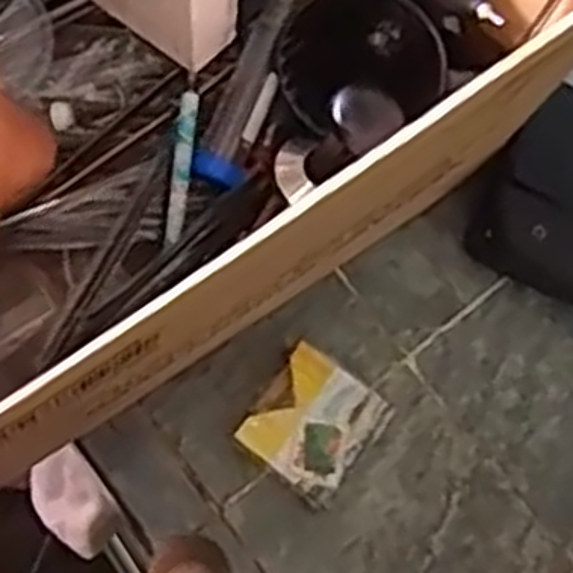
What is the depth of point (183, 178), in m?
0.626
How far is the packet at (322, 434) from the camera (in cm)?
62.2
